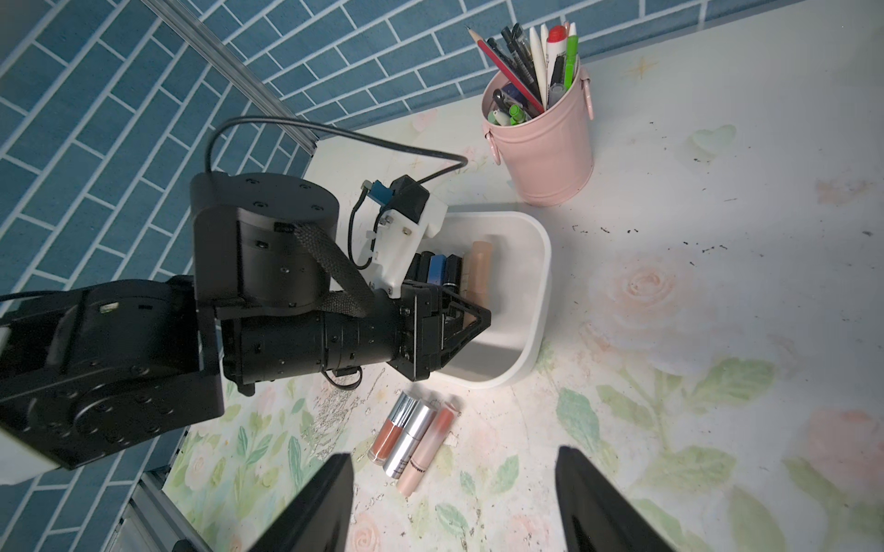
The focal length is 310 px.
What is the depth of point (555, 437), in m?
0.281
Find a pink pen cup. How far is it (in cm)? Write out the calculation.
Location: (544, 150)
Edge pixels: (487, 141), (589, 135)
Apparent size = sqrt((589 - 487)^2 + (141 - 135)^2) = 102 px
True size ≈ 10.4 cm
Distance from the camera = focal length * true size / apparent size = 310 * 10.4 / 102 = 31.6 cm
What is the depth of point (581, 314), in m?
0.311
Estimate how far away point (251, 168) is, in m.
0.692
